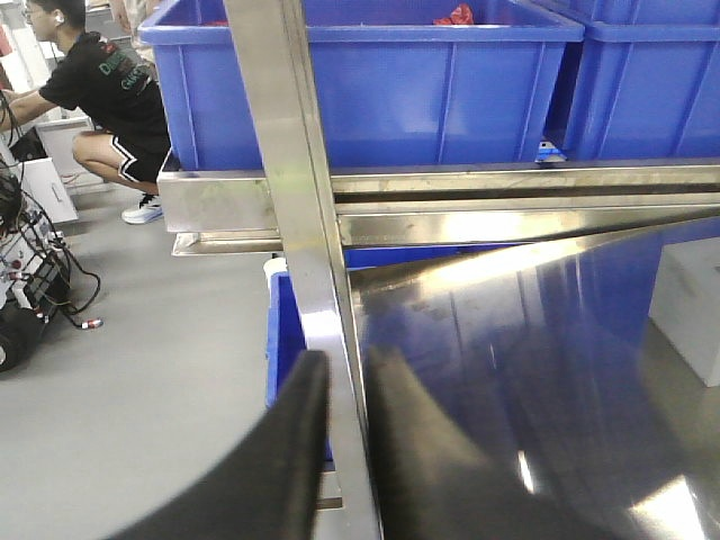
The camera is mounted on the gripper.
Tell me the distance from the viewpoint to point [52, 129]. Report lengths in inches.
101.4 in.
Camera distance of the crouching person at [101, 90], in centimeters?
210.4 cm.
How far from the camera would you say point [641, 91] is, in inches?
25.9 in.
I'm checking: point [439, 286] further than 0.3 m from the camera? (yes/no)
Yes.
